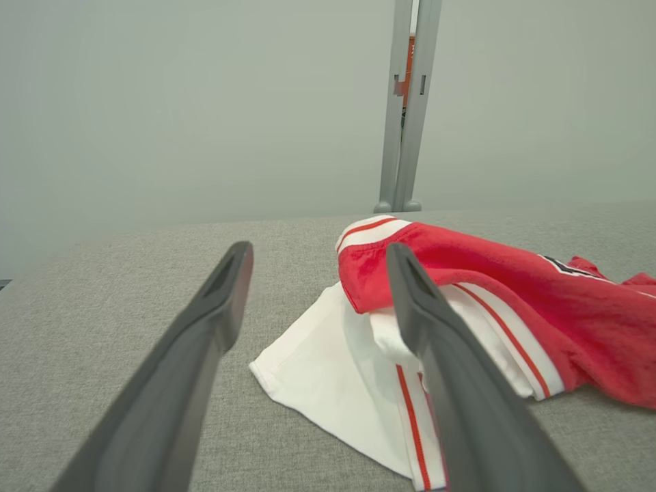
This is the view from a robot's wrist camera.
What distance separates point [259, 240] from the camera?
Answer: 386 mm
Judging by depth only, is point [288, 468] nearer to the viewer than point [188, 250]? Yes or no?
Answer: yes
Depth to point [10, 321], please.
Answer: 287 mm
